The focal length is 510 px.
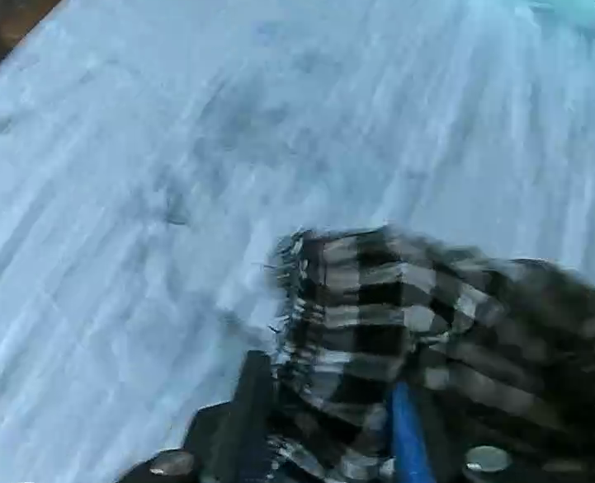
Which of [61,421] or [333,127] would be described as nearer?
[61,421]

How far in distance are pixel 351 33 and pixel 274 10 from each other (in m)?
0.064

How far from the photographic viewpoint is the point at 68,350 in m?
0.247

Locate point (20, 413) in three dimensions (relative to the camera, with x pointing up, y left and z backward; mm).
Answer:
(-92, 150, -233)

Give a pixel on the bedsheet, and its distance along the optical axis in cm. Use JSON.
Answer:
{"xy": [166, 140], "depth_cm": 30.0}

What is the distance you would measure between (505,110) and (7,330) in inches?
12.67

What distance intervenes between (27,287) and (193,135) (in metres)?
0.135

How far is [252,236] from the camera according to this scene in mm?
265

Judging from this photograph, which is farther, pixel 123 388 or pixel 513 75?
pixel 513 75

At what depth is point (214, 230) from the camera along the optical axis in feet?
0.883

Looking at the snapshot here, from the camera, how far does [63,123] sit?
31.7 cm

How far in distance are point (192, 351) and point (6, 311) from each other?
0.121 metres

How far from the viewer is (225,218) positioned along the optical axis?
0.272m

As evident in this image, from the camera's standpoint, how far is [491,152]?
270 millimetres

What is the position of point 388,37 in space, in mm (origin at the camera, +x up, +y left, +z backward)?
(137, -60, -319)

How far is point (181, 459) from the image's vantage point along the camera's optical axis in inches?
3.11

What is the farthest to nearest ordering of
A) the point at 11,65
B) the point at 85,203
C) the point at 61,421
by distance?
1. the point at 11,65
2. the point at 85,203
3. the point at 61,421

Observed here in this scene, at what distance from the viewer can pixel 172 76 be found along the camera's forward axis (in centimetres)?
32.4
